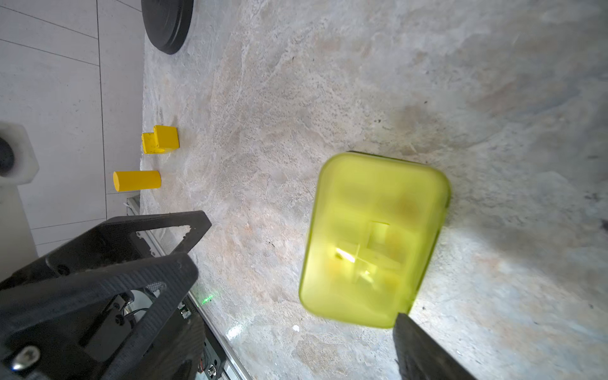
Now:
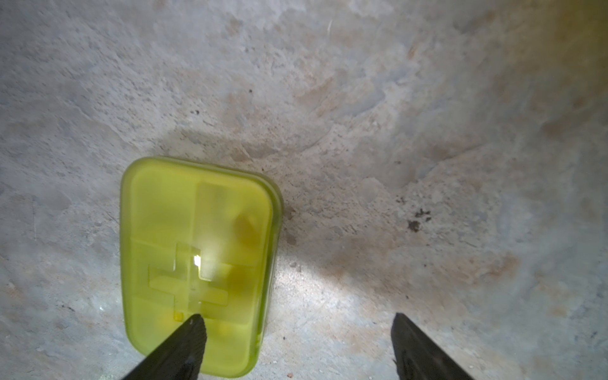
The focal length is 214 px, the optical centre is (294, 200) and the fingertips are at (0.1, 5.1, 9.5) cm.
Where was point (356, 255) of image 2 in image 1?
[519, 247]
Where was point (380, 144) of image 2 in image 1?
[568, 139]
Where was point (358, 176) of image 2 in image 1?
[533, 169]
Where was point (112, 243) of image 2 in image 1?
[305, 207]
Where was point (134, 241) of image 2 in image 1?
[328, 208]
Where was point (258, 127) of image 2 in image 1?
[428, 129]
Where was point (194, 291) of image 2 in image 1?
[361, 250]
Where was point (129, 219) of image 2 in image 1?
[326, 192]
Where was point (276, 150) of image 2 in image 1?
[442, 147]
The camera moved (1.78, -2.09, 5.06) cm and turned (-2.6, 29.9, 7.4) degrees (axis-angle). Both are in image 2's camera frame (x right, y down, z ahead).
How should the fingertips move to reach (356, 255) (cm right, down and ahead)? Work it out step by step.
In image 1: (519, 247)
Lens distortion: small
With the camera's turn undone = (519, 247) rotated by (2.6, -29.9, -7.4) degrees = (359, 210)
Shift in y = 210 - 255 = -45 px
Pixels from centre = 210 - 200 = 10 px
Depth = (focal length * move down - pixels from centre * move ahead) / shift = (214 * (-2.09) - 10 * 5.06) / (-45) = (-447.26 - 50.6) / (-45) = -497.86 / (-45) = 11.1 cm
Right of the camera: about 3.2 cm
Down from the camera: about 2.6 cm
Offset = (right, down, depth) - fingertips = (3.2, 2.6, 11.1) - (0.1, 5.1, 9.5) = (3.1, -2.5, 1.6) cm
If I closed now, would that point be between the fingertips? no
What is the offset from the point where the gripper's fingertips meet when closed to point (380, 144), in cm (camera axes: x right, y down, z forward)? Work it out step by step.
In image 1: (568, 139)
Lens distortion: small
With the camera's turn undone = (568, 139) rotated by (2.6, -29.9, -7.4) degrees = (376, 133)
Shift in y = 133 - 144 = -11 px
Pixels from centre = 133 - 200 = -67 px
Depth = (focal length * move down - pixels from centre * move ahead) / shift = (214 * (-2.09) - (-67) * 5.06) / (-11) = (-447.26 - (-339.02)) / (-11) = -108.24 / (-11) = 9.8 cm
Right of the camera: about 4.0 cm
Down from the camera: about -2.4 cm
Offset = (right, down, depth) - fingertips = (4.0, -2.4, 9.8) - (0.1, 5.1, 9.5) = (3.9, -7.5, 0.3) cm
If I closed now, would that point be between the fingertips? no
